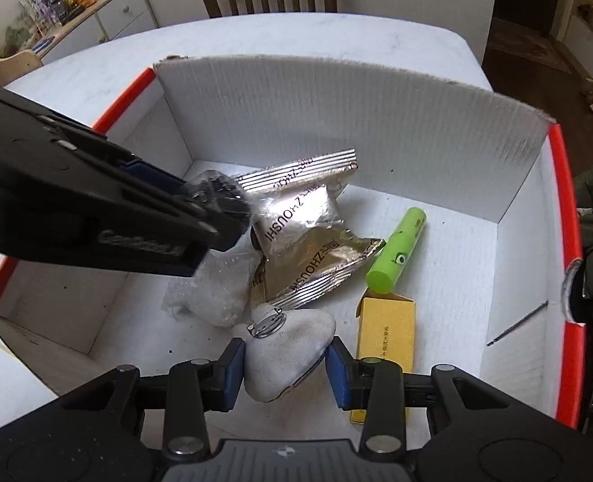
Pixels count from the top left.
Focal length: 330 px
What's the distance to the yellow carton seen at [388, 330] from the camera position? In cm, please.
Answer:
16.7 cm
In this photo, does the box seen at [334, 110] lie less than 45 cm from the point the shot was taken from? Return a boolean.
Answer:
true
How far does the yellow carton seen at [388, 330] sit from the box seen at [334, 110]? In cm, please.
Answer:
13.9 cm
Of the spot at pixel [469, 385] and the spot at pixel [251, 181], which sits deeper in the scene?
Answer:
the spot at pixel [251, 181]
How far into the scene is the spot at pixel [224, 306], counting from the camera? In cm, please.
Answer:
19.4 cm
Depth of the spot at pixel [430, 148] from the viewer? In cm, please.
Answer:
20.0 cm
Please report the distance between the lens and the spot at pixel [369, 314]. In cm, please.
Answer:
17.3 cm
